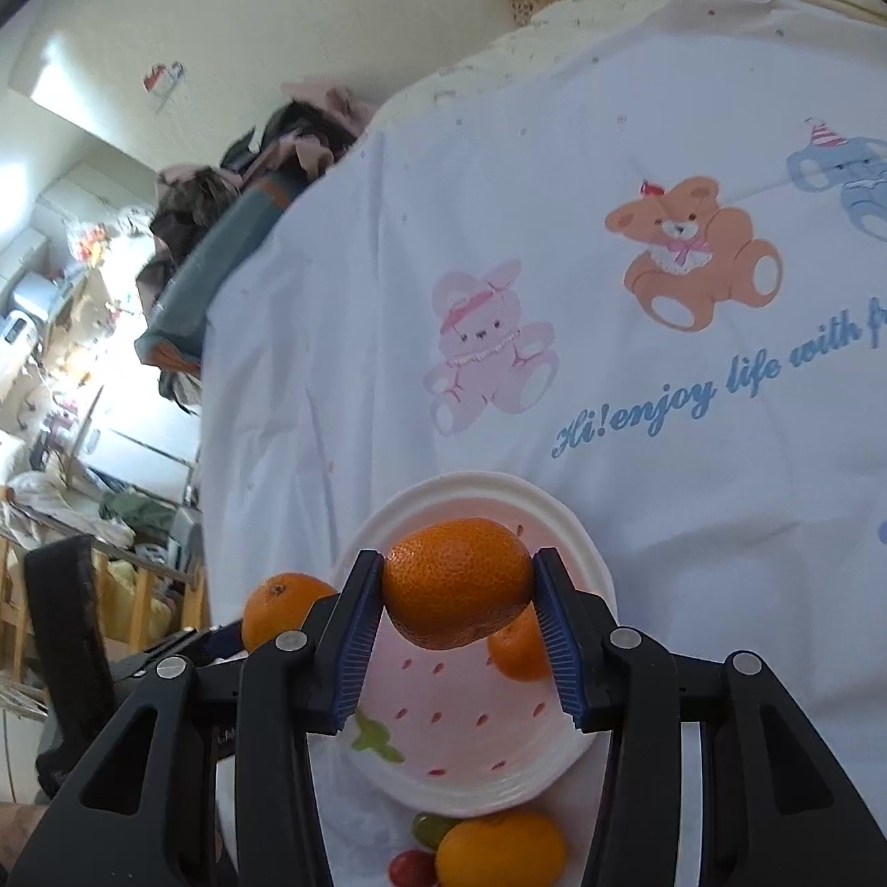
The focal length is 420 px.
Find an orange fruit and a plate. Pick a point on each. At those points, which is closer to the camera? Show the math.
Orange fruit: pixel (458, 580), depth ≈ 10.4 cm
Plate: pixel (454, 737), depth ≈ 20.1 cm
Compare the depths: 10.4 < 20.1
Closer: orange fruit
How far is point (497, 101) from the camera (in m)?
0.467
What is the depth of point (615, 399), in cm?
21.9
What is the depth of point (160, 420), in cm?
213.6
